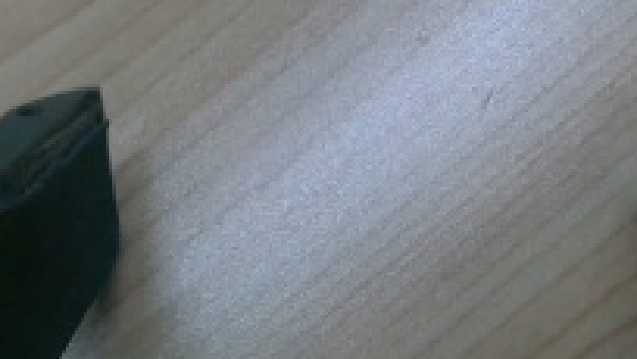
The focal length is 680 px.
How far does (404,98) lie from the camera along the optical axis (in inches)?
4.40

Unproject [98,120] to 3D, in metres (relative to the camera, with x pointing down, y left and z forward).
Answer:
(-0.008, 0.029, 0.090)

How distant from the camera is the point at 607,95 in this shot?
0.111m

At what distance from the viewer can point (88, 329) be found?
0.101 metres

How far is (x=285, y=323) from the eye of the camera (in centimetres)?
10.1

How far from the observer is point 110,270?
0.335ft

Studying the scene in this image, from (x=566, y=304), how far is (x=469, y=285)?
0.015m

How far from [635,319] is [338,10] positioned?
6.9 centimetres

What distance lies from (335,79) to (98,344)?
55 mm

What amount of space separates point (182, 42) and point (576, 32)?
2.68 inches

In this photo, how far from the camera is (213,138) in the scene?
110 millimetres

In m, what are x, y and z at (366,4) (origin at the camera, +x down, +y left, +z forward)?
(-0.031, -0.009, 0.117)

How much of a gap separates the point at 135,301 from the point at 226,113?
1.27 inches

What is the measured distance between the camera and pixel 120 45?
0.115 m

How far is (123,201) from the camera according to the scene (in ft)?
0.352

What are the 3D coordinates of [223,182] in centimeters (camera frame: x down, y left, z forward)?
(0.0, 1.5, 10.8)

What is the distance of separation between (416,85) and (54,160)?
0.059m

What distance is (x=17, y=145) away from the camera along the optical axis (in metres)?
0.076
